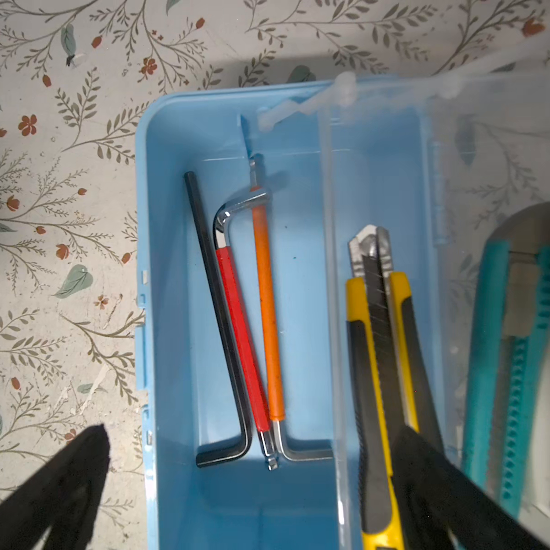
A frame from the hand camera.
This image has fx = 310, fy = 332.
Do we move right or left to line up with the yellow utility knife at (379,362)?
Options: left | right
right
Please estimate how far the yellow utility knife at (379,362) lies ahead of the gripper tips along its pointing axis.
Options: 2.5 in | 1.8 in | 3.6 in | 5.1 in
1.8 in
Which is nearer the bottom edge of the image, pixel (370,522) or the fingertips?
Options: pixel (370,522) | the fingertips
pixel (370,522)
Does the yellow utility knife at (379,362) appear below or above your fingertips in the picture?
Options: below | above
above
